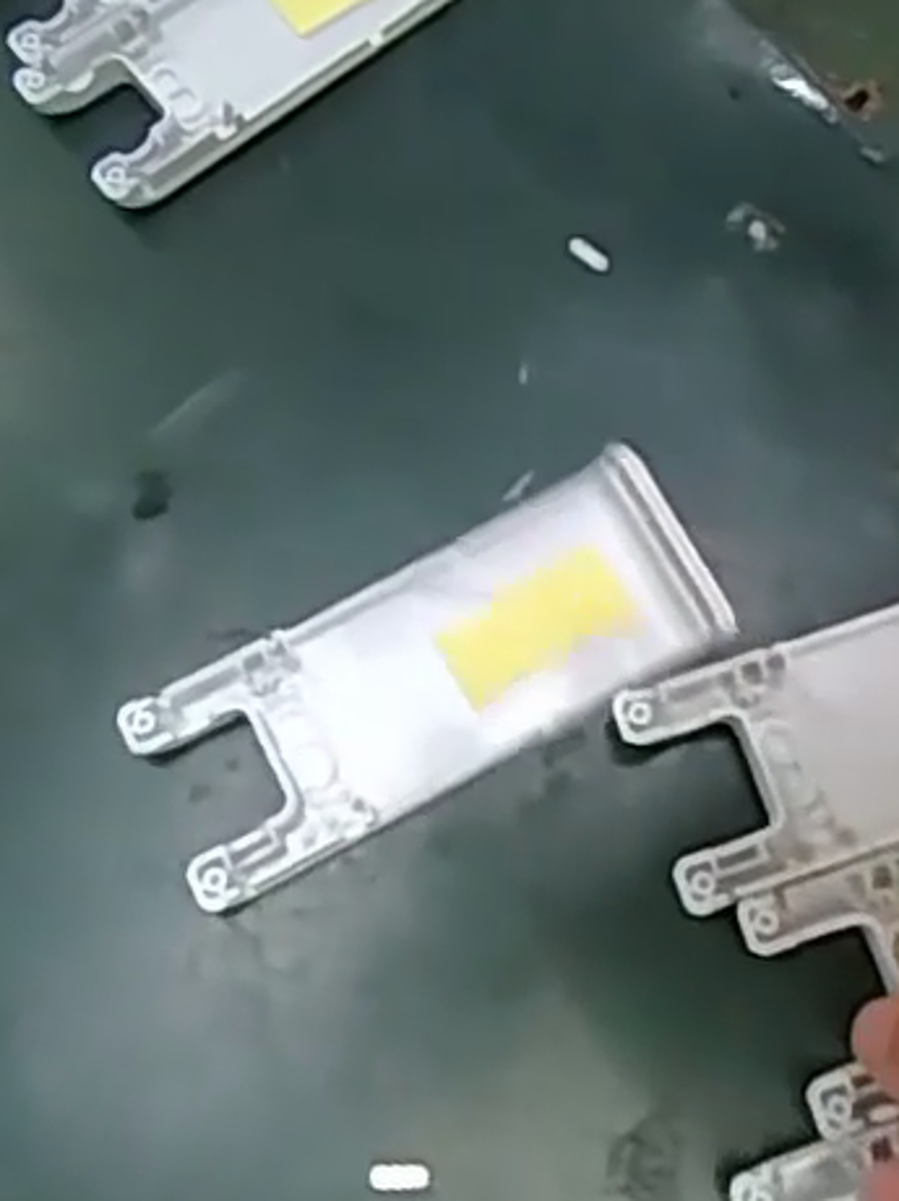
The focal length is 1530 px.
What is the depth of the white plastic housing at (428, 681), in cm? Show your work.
Opposite edges: (186, 874), (724, 593)
True size ≈ 11.0 cm
Size in pixels = √((724 - 186)² + (874 - 593)²) = 607 px
Depth = focal length × true size / size in pixels = 1530 × 11.0 / 607 = 27.7 cm
